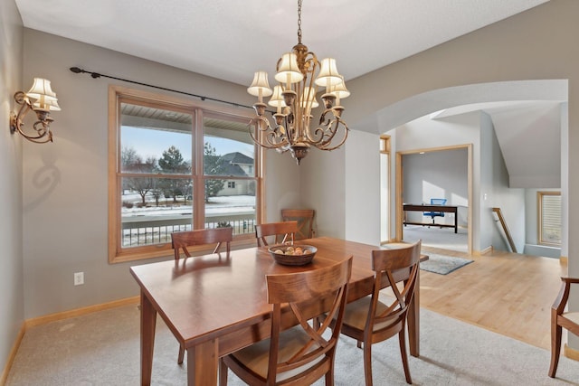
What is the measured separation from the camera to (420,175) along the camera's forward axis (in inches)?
372

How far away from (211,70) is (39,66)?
1.60m

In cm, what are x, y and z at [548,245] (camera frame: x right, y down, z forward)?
(696, 141, 747)

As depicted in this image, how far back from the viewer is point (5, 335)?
184 centimetres

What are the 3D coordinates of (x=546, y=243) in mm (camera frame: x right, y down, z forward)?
(6961, 1370, 7523)

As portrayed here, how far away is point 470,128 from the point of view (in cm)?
533

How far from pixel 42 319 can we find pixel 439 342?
3.49 meters

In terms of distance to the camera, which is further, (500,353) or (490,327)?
(490,327)

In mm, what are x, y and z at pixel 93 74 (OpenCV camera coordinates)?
(-1916, -1159, 2721)

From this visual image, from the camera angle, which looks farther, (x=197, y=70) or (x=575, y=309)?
(x=197, y=70)

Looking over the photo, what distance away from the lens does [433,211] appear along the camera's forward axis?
26.0 feet

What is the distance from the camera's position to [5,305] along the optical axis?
185 centimetres

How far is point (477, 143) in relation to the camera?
17.2 feet

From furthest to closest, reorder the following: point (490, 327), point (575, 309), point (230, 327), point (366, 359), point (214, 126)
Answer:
point (214, 126)
point (490, 327)
point (575, 309)
point (366, 359)
point (230, 327)

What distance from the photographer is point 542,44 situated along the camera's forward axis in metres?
2.21

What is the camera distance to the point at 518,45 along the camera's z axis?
7.64 feet

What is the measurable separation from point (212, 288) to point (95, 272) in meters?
2.11

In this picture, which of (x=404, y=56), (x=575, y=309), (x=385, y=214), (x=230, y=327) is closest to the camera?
(x=230, y=327)

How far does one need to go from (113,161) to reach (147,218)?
0.72 meters

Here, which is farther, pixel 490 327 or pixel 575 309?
pixel 490 327

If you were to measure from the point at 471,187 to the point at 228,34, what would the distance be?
5.10 m

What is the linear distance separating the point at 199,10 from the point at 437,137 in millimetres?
5235

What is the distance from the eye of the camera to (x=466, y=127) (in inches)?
212
